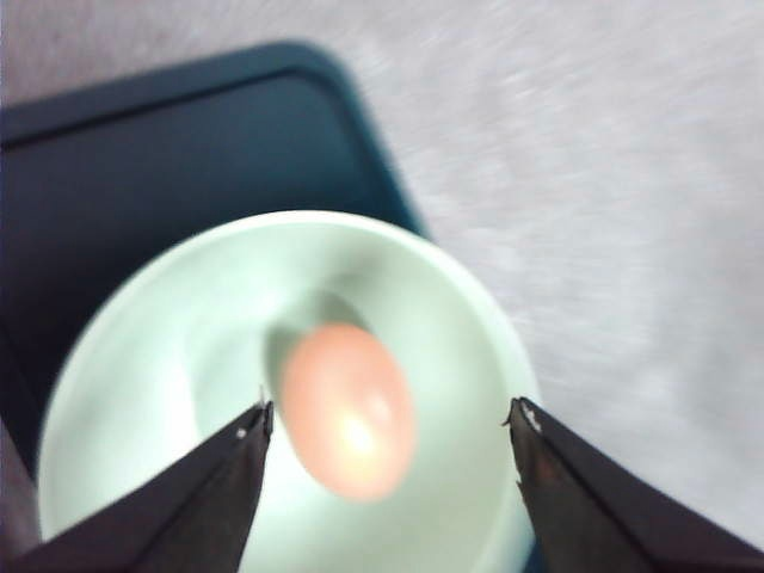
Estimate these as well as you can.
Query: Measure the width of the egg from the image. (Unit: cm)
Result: 4.6 cm
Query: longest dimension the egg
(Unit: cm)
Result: 6.6 cm
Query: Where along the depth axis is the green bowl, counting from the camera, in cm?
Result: 17.1 cm
